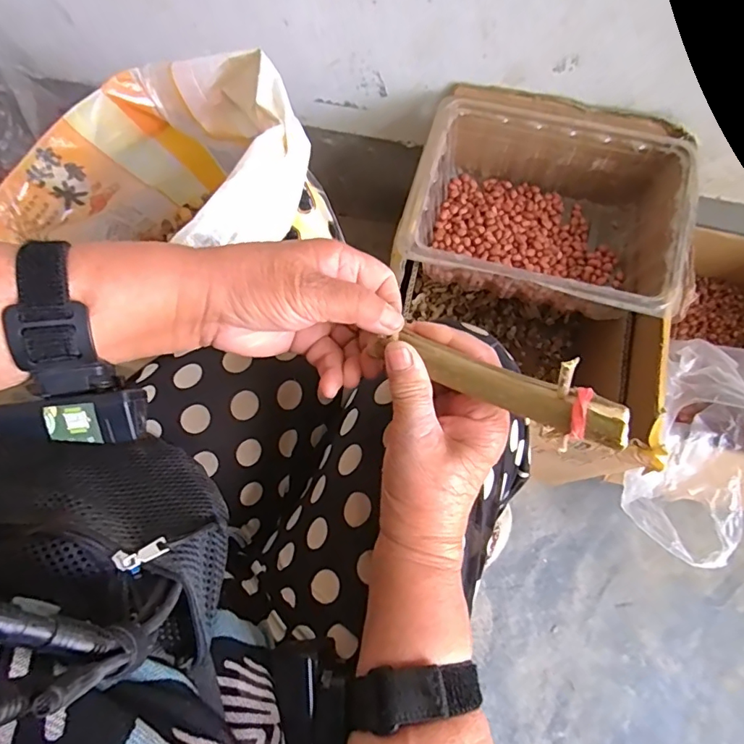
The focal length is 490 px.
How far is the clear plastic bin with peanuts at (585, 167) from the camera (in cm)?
63.4
